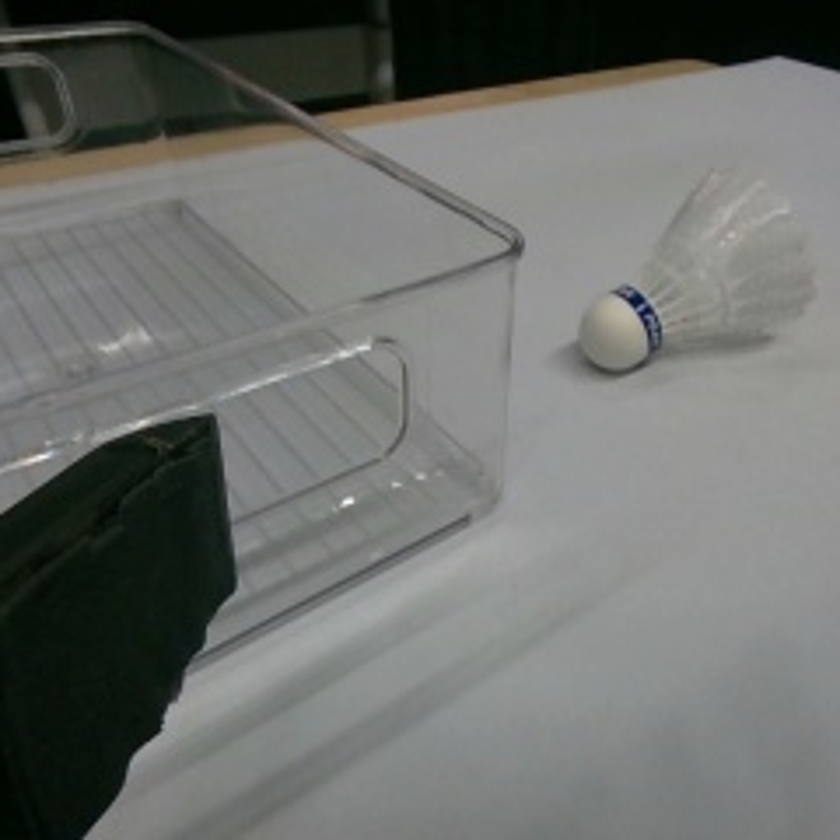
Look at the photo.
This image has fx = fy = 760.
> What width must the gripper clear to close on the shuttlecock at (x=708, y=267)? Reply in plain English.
Measured across, the shuttlecock at (x=708, y=267) comes to 6.7 centimeters.
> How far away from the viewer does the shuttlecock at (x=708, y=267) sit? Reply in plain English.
The shuttlecock at (x=708, y=267) is at a depth of 26.1 centimeters.
